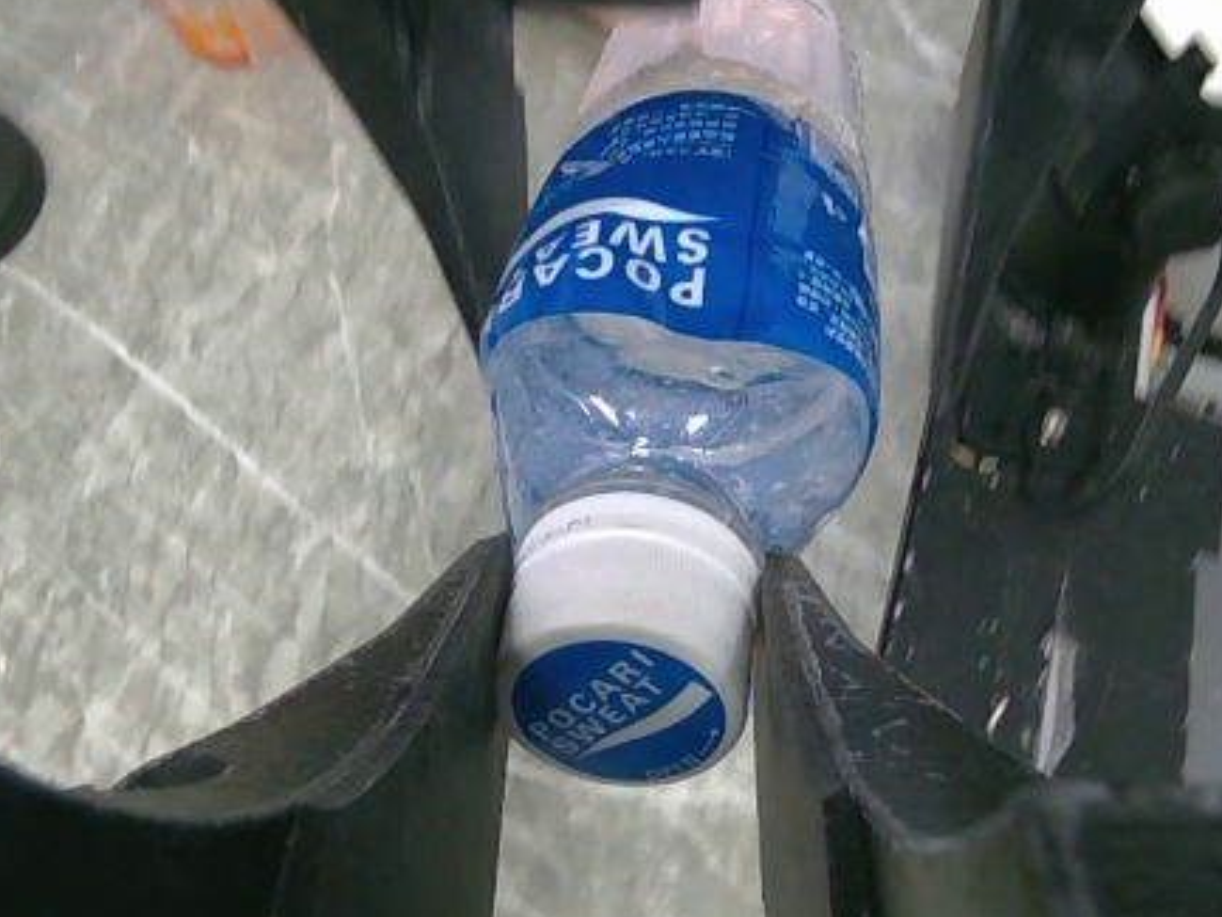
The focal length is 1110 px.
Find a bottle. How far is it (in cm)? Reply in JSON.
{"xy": [681, 334], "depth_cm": 14.7}
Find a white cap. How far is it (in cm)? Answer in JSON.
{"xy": [630, 602], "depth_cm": 12.0}
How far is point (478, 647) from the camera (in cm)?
11.3
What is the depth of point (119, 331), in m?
0.461
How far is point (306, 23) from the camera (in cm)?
17.0
